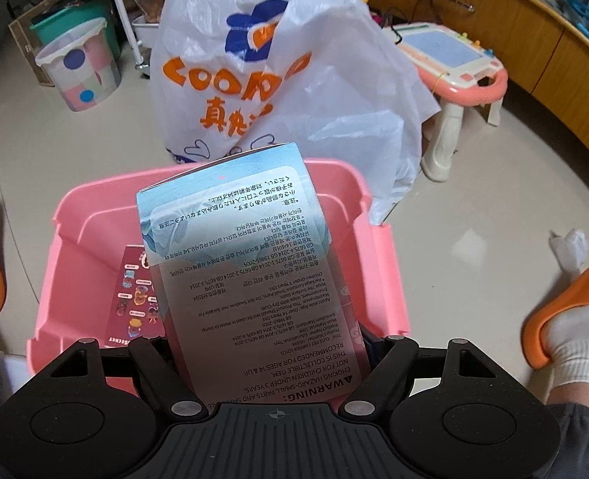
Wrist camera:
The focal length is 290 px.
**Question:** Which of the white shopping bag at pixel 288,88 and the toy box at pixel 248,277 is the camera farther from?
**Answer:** The white shopping bag

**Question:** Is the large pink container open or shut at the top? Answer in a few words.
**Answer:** Open at the top

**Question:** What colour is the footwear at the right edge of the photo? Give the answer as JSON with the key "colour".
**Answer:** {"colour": "orange"}

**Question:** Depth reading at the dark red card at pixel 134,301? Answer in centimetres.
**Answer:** Around 23.7 centimeters

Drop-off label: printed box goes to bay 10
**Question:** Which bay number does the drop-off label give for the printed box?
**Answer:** The label gives bay 10 for the printed box.

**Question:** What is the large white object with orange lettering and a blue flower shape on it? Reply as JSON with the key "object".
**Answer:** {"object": "plastic bag"}

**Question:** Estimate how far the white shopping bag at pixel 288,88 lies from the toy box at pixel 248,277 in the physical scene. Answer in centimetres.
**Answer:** Around 26.0 centimeters

